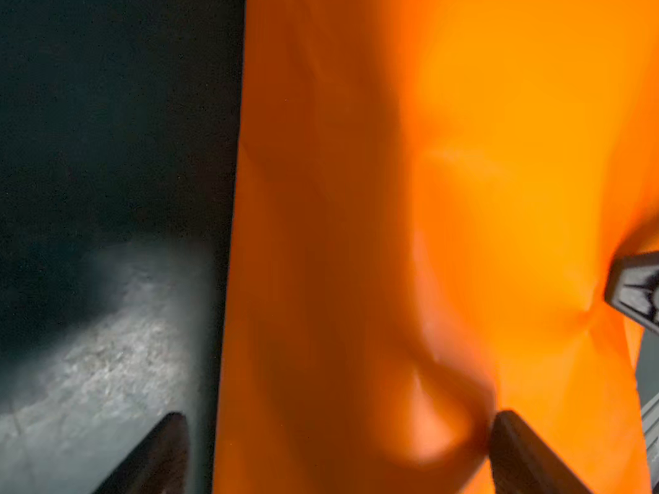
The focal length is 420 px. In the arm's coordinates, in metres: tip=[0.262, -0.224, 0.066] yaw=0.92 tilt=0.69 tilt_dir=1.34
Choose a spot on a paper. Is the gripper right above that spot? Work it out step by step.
Paper: at (458, 103)
Where the gripper would land: (236, 341)
Offset right in the image ≈ 0.015 m
Offset up in the image ≈ 0.071 m
Image right, in the arm's axes = (cos(yaw), sin(yaw)) = (cos(0.92), sin(0.92)) = (0.606, 0.796)
Image up, in the arm's axes = (-sin(yaw), cos(yaw)) = (-0.796, 0.606)
Move = offset right · image right + offset up · image up = 0.015 · (0.606, 0.796) + 0.071 · (-0.796, 0.606) = (-0.047, 0.055) m
New position = tip + move = (0.262, -0.224) + (-0.047, 0.055) = (0.215, -0.169) m
Length of the move = √((-0.047)² + 0.055²) = 0.072 m
Lined up (within 0.02 m)? 0.072 ≥ 0.02, so no
